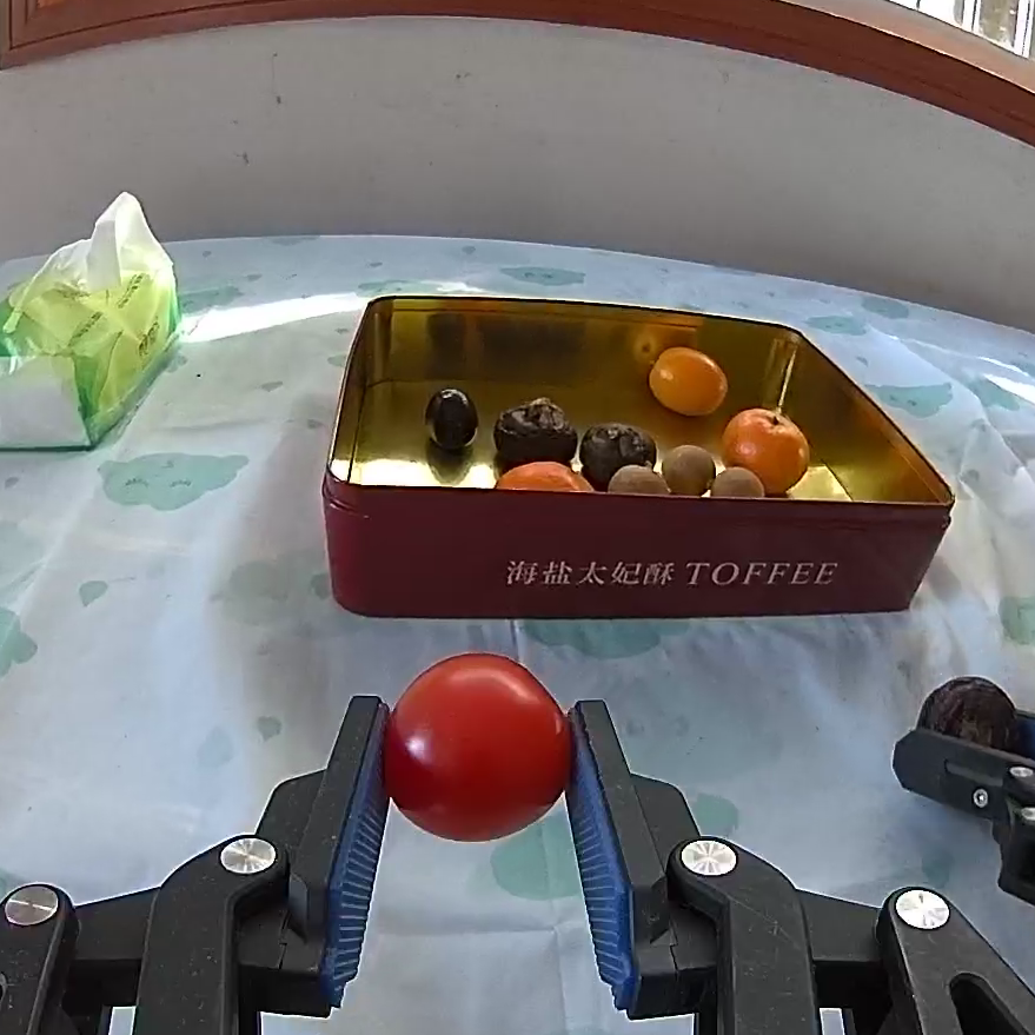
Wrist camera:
Please tell me the depth of the green tissue pack as seen from the camera. Round it. Tell me briefly. Answer: About 0.31 m from the camera.
What's the range from the camera to the red tomato? Round it. Answer in a sentence. Answer: The camera is 0.11 m from the red tomato.
What's the depth of the smooth dark fruit at pixel (x=448, y=416) in this frame? Round it. Tell me briefly. Answer: About 0.32 m.
Tell me if the red tomato would slide into a 0.01 m opening without touching the sides. Answer: No
